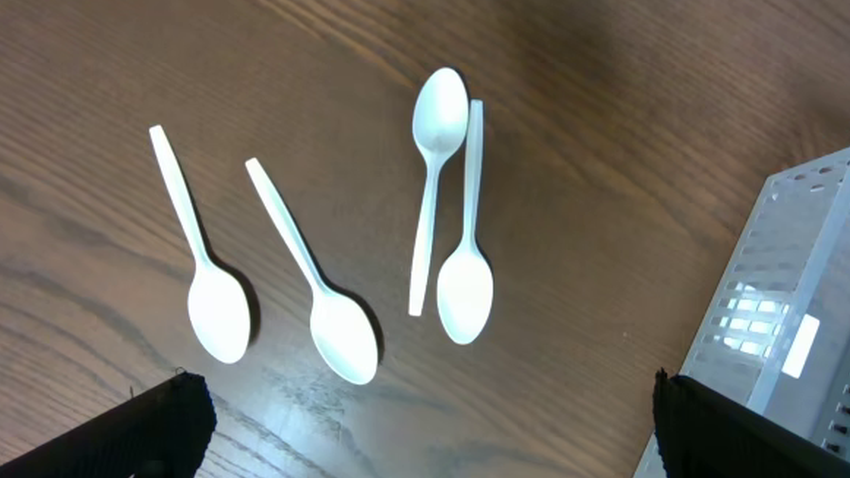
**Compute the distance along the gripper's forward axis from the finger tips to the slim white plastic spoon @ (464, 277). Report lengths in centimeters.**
20.3 centimeters

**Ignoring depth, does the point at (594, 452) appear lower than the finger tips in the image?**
yes

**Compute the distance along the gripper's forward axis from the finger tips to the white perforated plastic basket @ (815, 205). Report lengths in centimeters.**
19.6 centimeters

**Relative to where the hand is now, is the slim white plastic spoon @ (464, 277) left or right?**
right

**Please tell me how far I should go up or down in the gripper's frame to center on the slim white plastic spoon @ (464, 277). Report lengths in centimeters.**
9.4 centimeters down

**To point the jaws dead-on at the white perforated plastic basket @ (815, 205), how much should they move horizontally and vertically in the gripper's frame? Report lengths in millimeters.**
237 millimeters right, 39 millimeters down

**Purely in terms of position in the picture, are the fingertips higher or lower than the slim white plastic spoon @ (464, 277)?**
lower

